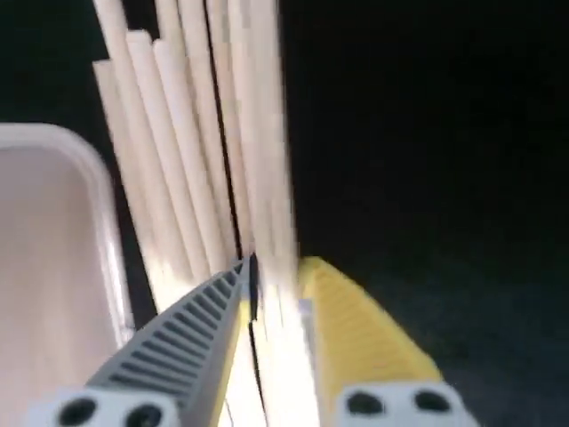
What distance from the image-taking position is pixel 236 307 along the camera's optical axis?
0.109 m

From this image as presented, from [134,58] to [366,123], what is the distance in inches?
2.42

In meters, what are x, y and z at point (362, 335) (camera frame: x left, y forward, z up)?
(-0.021, 0.095, -0.030)

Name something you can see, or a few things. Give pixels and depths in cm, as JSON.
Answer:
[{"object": "loose wooden chopsticks", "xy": [178, 178], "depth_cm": 11.3}]

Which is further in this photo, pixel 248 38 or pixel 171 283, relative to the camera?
pixel 171 283

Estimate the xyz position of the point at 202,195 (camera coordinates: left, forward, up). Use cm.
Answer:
(2.1, 11.4, 0.4)

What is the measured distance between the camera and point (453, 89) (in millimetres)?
98

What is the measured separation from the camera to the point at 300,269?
117mm

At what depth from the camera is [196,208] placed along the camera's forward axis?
0.382ft

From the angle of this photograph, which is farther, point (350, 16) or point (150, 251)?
point (150, 251)

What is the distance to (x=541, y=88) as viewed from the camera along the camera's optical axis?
95 mm

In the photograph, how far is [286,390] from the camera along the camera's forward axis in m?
0.135

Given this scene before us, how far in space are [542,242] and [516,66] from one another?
47 mm

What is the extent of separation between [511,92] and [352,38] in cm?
4.0

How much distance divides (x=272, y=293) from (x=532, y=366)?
0.269 feet

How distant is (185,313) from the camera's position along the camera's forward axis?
10.1cm

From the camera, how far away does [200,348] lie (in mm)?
92
